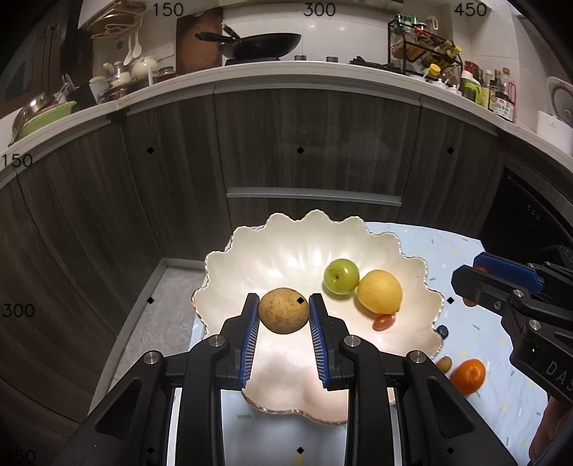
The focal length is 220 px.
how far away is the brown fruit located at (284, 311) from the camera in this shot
~105 millimeters

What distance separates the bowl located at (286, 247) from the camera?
~329 millimeters

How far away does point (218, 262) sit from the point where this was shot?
~262 millimeters

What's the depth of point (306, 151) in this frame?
~590 millimeters

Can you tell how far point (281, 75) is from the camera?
~446 millimeters

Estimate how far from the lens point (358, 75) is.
~412 millimeters

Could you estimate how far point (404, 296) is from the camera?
~257 millimeters

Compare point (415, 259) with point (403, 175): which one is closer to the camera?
point (415, 259)

